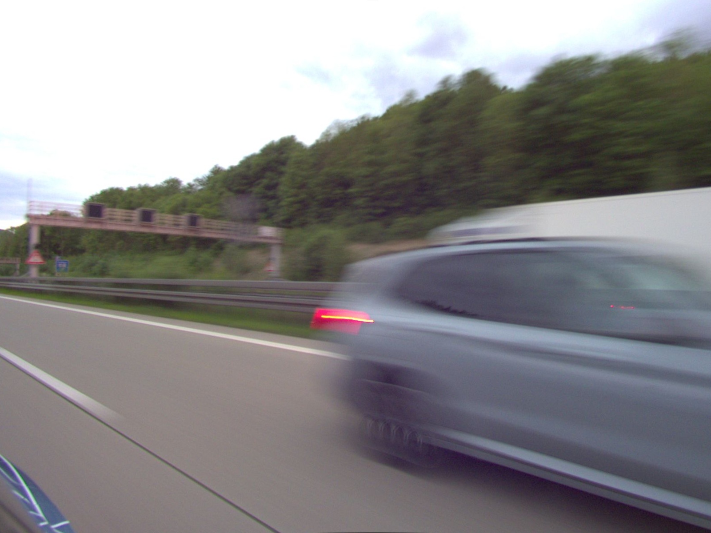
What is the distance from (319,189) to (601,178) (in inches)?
1941

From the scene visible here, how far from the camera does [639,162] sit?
37.9m

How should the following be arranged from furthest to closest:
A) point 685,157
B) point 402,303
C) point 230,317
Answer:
point 685,157
point 230,317
point 402,303

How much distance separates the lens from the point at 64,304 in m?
22.6

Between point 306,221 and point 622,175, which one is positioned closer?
point 622,175

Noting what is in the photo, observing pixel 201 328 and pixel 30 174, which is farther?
pixel 30 174

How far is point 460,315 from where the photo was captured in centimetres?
412

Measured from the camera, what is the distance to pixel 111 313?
57.1ft

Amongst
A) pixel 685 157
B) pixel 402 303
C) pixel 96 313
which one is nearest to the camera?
pixel 402 303

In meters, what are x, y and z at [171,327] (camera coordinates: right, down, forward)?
(-5.01, 1.62, 12.38)

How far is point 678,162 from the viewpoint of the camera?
35.9 m

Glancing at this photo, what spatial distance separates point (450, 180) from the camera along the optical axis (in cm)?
5412

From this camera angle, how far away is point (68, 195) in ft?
120

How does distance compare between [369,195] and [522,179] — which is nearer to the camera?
[522,179]

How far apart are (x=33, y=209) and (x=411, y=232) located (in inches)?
1419

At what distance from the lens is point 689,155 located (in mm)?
35445

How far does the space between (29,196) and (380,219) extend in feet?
123

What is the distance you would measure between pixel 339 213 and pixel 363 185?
728 cm

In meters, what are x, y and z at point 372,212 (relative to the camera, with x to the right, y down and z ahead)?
(2.46, -7.34, 61.87)

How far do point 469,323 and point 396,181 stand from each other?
172ft

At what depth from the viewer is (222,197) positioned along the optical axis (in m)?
78.5

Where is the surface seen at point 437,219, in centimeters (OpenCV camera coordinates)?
(946, -526, 5046)

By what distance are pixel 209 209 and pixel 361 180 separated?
31170 mm
